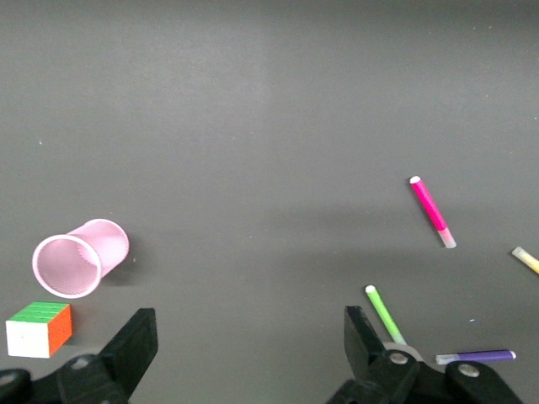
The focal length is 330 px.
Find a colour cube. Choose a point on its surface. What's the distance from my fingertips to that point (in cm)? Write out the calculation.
Where the fingertips would meet: at (251, 329), depth ≈ 16.4 cm
Colour cube: at (38, 330), depth ≈ 48.6 cm
Ahead = object depth − fingertip depth = 48.6 − 16.4 = 32.2 cm
Right of the fingertips ≈ -34.1 cm
Down from the fingertips ≈ 12.5 cm
Total distance = √(ahead² + right² + down²) = √(32.2² + (-34.1)² + 12.5²) = 48.5 cm
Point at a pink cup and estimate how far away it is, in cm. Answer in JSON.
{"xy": [80, 257], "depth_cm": 50.1}
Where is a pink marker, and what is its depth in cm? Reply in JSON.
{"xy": [432, 212], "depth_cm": 50.3}
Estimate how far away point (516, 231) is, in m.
0.520
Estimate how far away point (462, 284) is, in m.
0.539
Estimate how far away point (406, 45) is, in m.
0.461
